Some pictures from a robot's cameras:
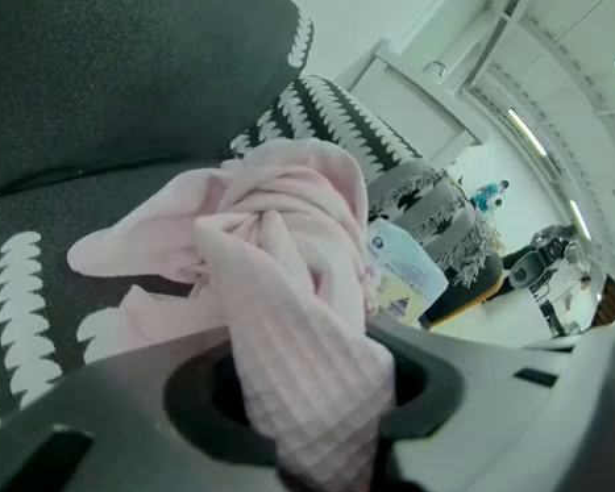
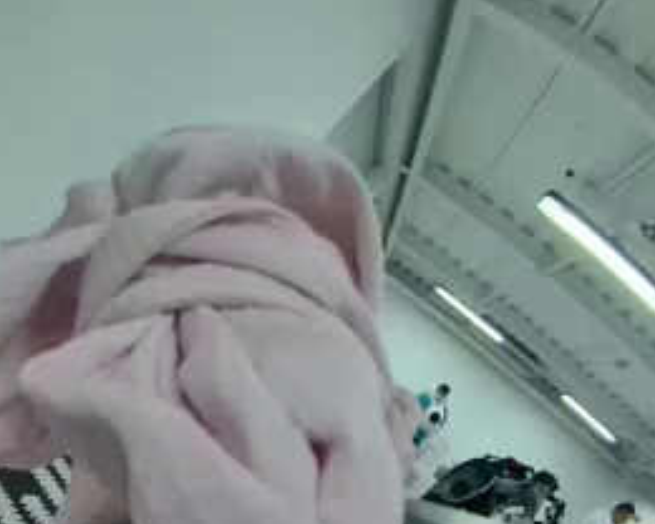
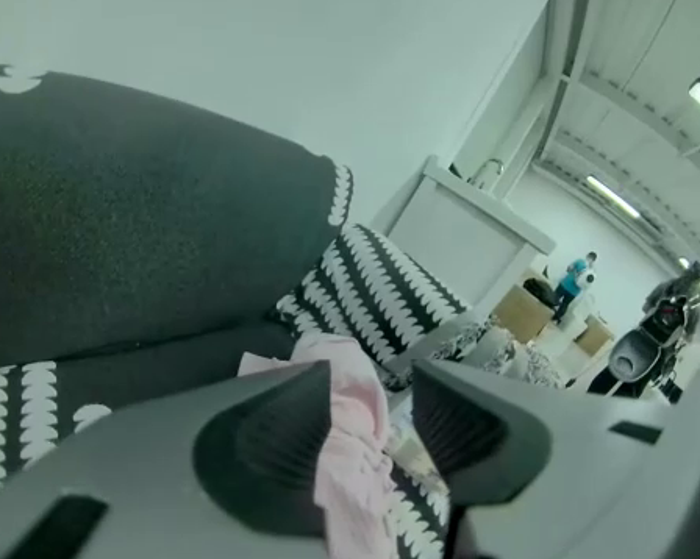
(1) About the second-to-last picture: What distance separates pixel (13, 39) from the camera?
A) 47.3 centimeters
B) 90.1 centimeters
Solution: A
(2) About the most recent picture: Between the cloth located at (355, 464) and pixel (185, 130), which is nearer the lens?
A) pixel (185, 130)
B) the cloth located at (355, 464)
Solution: B
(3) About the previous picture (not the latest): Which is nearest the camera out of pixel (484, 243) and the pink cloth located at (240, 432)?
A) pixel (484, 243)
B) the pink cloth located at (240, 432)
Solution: B
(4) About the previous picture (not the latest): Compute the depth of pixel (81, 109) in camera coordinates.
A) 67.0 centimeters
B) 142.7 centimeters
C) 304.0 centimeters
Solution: A
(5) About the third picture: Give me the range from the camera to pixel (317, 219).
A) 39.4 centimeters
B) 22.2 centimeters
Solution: A
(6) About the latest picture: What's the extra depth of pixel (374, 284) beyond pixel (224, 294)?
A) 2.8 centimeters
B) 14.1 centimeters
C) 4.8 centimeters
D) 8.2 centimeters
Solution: D
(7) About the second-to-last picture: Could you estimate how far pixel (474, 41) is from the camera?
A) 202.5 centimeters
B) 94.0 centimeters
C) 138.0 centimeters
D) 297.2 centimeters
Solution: A
